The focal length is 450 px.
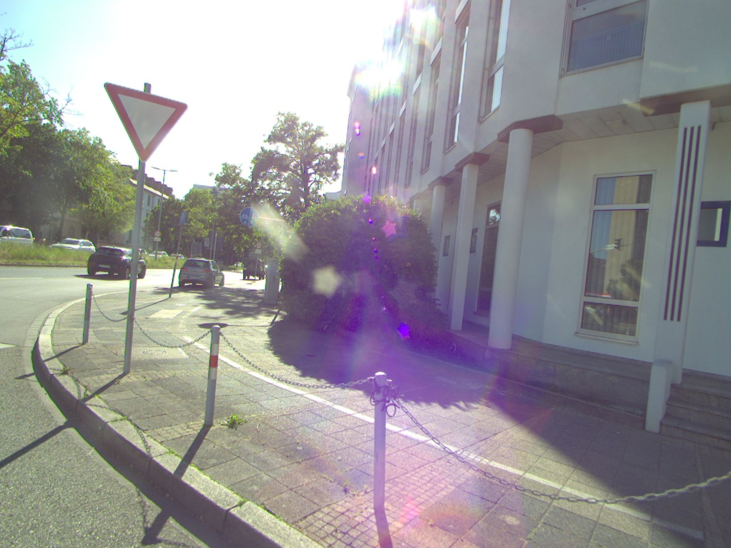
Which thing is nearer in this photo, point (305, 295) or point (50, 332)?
point (50, 332)

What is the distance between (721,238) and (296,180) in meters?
27.8

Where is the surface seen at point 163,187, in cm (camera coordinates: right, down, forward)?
(-1905, -790, 4344)

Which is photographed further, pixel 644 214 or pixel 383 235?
pixel 383 235

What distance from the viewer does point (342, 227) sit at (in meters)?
9.84

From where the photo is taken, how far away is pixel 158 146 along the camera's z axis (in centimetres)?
518

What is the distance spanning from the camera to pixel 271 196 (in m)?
28.9

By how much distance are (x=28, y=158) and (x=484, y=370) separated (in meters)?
56.8

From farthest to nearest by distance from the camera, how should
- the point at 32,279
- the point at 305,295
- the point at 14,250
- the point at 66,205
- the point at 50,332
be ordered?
the point at 66,205
the point at 14,250
the point at 32,279
the point at 305,295
the point at 50,332

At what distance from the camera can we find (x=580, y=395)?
616cm

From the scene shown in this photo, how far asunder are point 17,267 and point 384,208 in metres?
20.9

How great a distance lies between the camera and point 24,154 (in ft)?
161

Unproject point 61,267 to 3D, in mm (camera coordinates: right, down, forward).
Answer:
(-17035, -350, 25835)

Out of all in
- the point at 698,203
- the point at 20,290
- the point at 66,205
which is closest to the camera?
the point at 698,203

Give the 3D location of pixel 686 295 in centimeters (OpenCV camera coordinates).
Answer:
(405, 26, 557)

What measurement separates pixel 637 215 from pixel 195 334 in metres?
8.30

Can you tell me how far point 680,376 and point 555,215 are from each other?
354cm

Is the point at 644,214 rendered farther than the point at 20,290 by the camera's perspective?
No

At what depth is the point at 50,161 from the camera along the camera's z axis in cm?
5062

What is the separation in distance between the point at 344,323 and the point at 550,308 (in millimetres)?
4149

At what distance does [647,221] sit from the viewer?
7.27m

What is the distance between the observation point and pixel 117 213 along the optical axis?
6914 cm

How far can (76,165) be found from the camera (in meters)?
55.8
